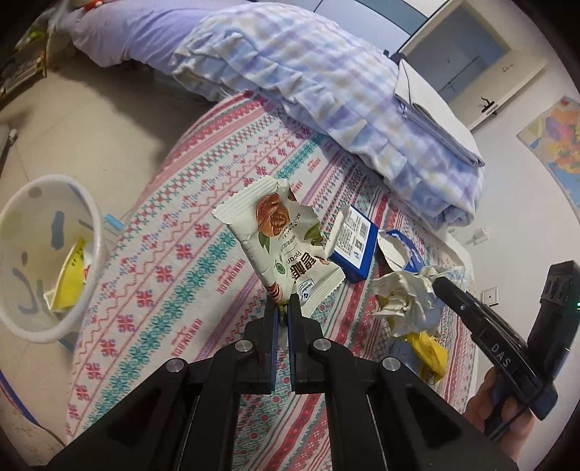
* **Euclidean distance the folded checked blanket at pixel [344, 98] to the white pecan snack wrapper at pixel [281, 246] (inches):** 12.7
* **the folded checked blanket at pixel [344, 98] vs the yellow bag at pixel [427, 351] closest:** yellow bag
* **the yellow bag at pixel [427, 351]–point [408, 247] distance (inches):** 6.2
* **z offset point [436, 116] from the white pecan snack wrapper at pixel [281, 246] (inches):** 6.9
